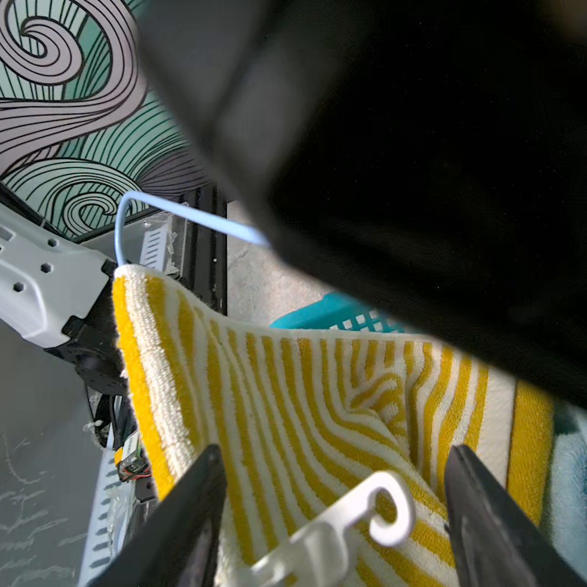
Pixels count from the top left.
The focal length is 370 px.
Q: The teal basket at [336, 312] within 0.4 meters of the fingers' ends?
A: Yes
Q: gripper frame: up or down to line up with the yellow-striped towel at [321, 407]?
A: down
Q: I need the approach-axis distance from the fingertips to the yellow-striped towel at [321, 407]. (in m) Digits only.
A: 0.07
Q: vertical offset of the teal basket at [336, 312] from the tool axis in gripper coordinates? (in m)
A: down 0.07
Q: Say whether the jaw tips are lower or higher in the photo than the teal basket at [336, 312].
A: Lower
